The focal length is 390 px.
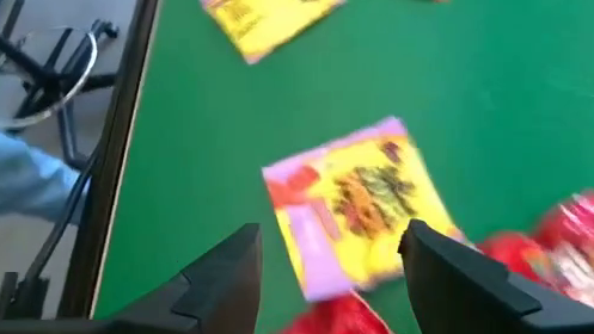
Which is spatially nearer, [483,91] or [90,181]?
[483,91]

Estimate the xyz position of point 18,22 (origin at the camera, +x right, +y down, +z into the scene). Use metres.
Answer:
(-1.358, -0.708, 1.891)

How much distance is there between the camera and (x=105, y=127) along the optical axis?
0.908 ft

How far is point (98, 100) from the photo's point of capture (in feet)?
4.80

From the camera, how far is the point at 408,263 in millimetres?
98

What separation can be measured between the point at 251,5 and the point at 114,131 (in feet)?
0.43

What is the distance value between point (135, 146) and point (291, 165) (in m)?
0.11

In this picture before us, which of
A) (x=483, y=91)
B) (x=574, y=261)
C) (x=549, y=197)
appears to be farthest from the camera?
(x=483, y=91)

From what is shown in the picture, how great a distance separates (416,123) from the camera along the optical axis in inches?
8.46

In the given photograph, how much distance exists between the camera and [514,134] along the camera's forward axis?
0.650 ft

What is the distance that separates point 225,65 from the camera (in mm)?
270

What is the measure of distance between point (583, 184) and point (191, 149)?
21.4 centimetres

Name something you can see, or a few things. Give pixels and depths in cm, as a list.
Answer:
- flat yellow-and-pink candy packet [355, 206]: 19.5 cm

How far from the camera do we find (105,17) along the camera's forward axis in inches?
67.37

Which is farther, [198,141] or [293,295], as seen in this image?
[198,141]

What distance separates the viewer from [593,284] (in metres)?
0.15

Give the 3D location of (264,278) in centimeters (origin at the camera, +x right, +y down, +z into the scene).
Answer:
(-1.7, 5.8, 20.0)

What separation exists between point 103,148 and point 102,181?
2.6 centimetres
